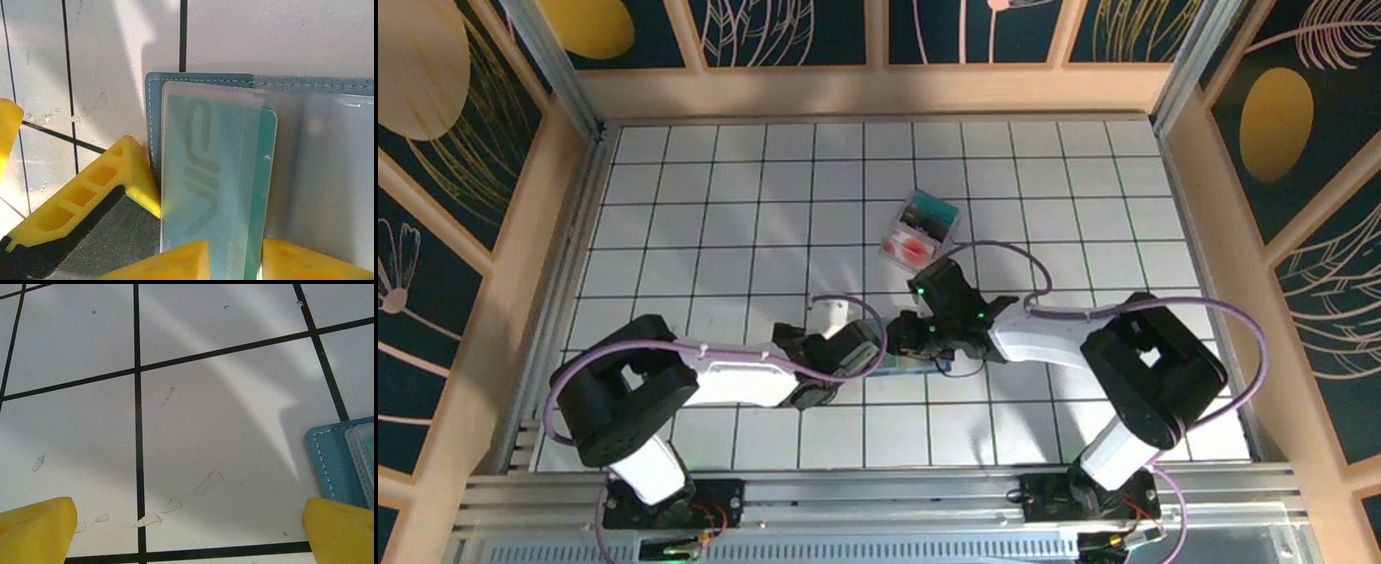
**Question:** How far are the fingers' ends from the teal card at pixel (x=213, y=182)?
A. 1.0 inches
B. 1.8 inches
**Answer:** A

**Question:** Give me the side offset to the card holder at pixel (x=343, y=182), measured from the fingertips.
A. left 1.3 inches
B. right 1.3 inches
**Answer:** B

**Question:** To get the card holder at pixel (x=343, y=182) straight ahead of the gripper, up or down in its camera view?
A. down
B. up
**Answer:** B

